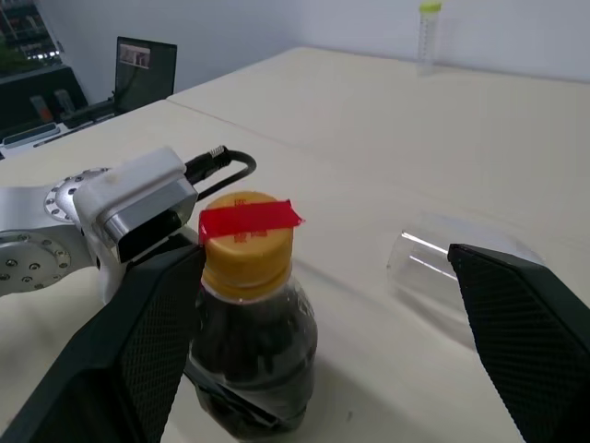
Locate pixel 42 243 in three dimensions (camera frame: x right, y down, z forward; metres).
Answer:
(-0.150, 0.013, 0.216)

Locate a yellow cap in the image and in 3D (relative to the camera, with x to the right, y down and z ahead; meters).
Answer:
[248,244], at (-0.013, 0.007, 0.108)

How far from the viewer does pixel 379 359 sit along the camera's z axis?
24.3 centimetres

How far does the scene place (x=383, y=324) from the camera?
0.265 m

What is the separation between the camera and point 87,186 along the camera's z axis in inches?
5.62

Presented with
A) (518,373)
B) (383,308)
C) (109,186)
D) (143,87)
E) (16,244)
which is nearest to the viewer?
(518,373)

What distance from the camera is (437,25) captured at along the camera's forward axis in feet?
2.082

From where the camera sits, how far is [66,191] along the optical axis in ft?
0.748

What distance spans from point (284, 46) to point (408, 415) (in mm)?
896

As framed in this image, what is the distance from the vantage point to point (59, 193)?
0.230m

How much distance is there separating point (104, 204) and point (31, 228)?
0.107 m

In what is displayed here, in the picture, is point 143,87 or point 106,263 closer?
point 106,263

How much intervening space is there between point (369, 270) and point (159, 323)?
9.90 inches

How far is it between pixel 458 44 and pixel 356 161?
1.203ft

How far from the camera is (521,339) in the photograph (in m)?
0.072

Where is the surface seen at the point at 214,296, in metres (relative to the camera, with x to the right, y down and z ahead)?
(-0.026, 0.026, 0.124)

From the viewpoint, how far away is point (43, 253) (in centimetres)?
22.0

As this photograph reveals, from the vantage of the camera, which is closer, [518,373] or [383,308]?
[518,373]
